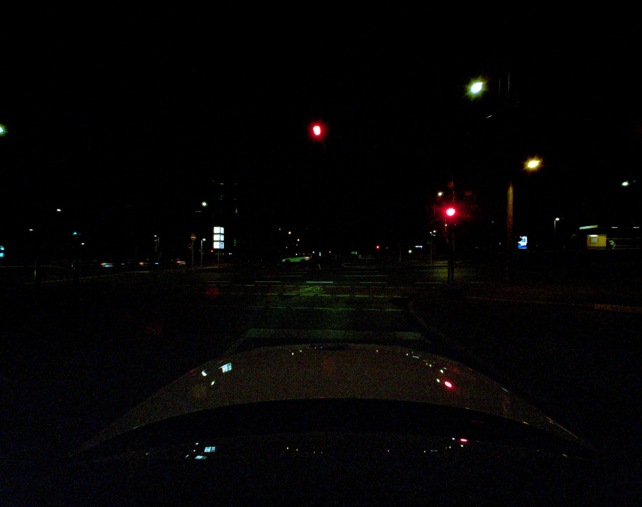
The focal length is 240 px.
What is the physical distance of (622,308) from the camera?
5731mm

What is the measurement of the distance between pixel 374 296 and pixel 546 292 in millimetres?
5812

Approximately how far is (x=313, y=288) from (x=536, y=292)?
823 centimetres

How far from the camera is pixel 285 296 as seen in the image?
8788 mm

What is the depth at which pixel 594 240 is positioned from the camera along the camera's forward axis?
104 ft

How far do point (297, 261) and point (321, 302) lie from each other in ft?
108

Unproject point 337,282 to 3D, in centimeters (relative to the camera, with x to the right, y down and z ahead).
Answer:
(70, 168, 1364)

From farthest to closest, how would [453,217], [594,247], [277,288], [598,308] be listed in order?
1. [594,247]
2. [277,288]
3. [453,217]
4. [598,308]

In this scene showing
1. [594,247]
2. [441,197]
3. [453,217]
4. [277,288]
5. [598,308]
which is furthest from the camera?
[441,197]

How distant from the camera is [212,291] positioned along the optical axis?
9.92 m

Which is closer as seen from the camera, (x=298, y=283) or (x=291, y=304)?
(x=291, y=304)

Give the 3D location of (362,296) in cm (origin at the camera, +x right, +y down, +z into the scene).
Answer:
(140, 163, 896)

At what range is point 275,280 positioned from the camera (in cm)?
1430

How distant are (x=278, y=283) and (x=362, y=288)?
458cm

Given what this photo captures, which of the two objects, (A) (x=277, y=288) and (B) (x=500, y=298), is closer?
(B) (x=500, y=298)

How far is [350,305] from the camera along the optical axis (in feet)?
24.1

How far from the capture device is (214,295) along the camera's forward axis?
8999 mm

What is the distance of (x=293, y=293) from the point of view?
944 centimetres

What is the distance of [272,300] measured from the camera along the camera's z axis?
8.00 metres

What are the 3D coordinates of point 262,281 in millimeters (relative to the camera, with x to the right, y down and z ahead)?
(-3598, 1681, 13737)

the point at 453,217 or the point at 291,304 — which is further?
the point at 453,217

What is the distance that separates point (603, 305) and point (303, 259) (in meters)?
35.8

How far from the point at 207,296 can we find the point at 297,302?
143 inches
